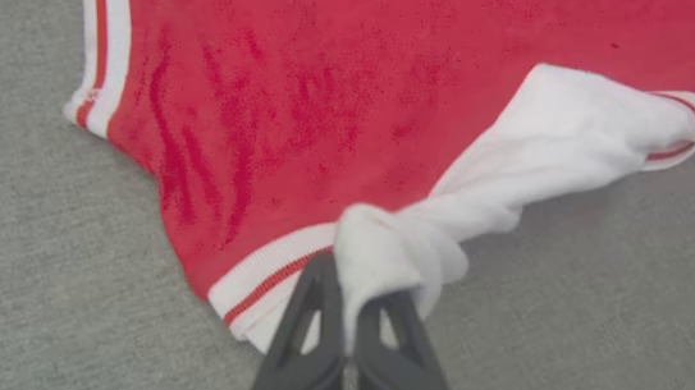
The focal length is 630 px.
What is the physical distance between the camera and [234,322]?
180 mm

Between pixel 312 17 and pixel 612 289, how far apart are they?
5.90 inches

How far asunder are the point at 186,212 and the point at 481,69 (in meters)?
0.124

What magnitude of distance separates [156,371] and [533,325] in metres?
0.116

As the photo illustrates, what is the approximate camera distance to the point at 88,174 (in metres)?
0.201

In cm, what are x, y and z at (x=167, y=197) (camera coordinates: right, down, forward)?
(-5.5, 0.1, 19.9)

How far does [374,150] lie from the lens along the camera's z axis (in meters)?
0.219

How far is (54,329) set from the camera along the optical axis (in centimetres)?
17.7

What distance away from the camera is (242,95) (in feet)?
0.727

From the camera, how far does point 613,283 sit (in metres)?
0.215

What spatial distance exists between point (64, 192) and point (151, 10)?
8.0cm

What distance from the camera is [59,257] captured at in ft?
0.613

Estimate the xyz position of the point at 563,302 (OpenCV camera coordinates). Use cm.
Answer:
(7.3, 3.6, 20.7)

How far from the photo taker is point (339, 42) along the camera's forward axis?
242mm

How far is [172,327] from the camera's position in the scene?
182 mm

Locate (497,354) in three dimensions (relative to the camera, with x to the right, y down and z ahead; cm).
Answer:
(4.7, 5.0, 19.4)

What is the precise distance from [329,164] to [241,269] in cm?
4.9
